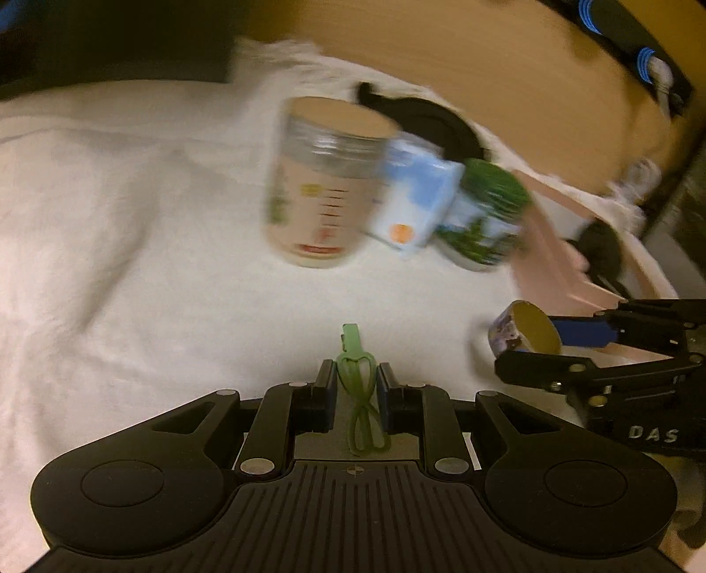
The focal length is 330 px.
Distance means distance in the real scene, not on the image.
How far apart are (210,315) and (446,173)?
7.54 inches

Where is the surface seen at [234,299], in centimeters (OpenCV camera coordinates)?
(-7.5, 0.6, 19.5)

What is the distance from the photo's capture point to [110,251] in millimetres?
156

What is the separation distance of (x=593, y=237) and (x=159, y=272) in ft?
1.402

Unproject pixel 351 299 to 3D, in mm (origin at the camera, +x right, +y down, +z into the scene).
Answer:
(-1, 7, 230)

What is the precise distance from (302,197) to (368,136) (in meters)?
0.052

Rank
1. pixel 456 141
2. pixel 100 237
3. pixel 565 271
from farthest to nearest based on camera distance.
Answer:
pixel 456 141 → pixel 565 271 → pixel 100 237

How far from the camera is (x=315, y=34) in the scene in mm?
269

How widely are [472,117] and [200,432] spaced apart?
433mm

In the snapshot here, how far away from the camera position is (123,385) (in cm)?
13.8

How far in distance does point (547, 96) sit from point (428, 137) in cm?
22.9

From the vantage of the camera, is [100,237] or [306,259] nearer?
[100,237]

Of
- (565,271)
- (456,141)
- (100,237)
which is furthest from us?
(456,141)

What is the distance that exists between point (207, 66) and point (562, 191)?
0.474 m

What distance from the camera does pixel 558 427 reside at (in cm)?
6.5

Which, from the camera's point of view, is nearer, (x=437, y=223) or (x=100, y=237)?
(x=100, y=237)

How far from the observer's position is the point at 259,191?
254mm

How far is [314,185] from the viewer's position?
177mm

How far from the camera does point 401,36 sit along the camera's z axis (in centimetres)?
27.6

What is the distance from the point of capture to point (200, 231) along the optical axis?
8.20 inches

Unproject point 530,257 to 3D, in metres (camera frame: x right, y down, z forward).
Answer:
(0.165, -0.031, 0.267)

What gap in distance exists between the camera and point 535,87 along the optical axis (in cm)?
31.2
